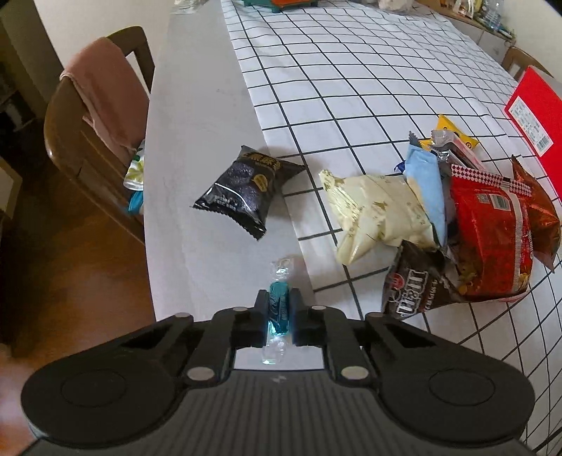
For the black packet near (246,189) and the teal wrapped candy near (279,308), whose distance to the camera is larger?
The farther one is the black packet.

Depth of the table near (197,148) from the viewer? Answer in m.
Depth: 0.232 metres.

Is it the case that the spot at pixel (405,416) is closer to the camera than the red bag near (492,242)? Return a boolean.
true

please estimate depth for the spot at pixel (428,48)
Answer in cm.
35.8 centimetres or so.

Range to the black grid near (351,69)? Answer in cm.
Roughly 29.2 centimetres.

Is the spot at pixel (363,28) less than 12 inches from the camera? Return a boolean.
false

